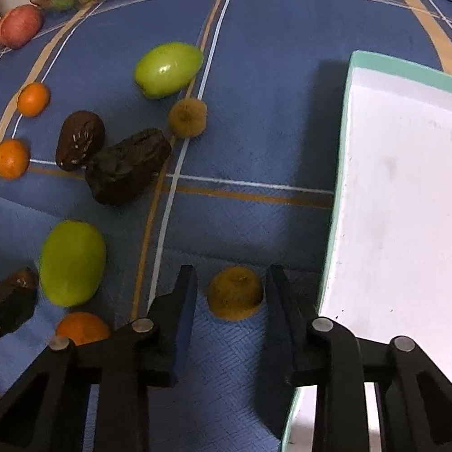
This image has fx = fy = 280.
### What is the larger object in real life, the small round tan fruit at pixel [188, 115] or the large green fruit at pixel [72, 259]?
the large green fruit

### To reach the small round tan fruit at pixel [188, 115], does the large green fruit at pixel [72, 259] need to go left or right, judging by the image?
right

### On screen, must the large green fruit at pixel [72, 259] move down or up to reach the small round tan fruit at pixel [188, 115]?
up

